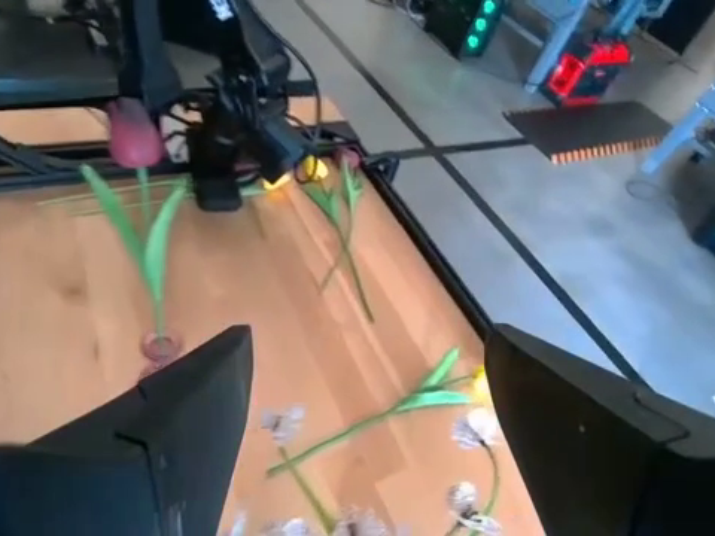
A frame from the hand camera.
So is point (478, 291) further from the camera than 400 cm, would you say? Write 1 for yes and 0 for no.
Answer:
0
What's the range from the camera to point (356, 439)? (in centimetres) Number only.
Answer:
55.3
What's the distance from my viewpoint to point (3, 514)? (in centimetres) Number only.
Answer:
3.4
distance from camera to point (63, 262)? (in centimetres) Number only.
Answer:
59.9
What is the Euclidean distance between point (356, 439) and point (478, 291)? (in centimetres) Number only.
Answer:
154.3
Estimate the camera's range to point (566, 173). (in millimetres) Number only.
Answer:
2804
